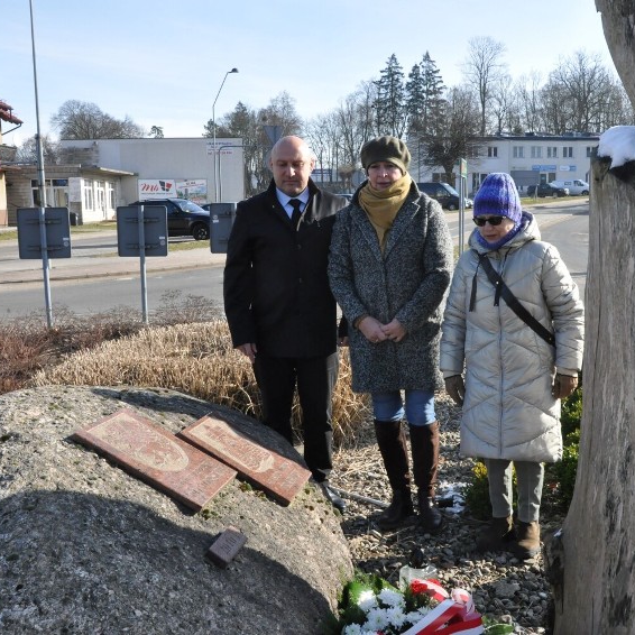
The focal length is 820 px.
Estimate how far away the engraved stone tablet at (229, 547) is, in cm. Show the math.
Opposite edges: (238, 529), (214, 562)
Actual span ≈ 13.8 cm
Apparent span = √((238 − 214)² + (562 − 529)²) = 41 px
Depth = focal length × actual span ÷ apparent span = 820 × 13.8 ÷ 41 = 276.0 cm
